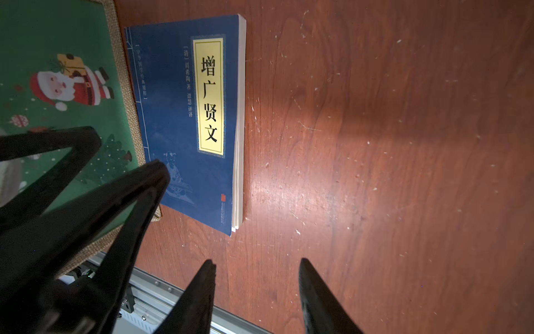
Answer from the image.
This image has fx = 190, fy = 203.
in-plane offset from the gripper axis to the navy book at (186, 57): 2.7 inches to the left; 3.7 inches up
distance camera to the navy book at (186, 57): 6.6 inches
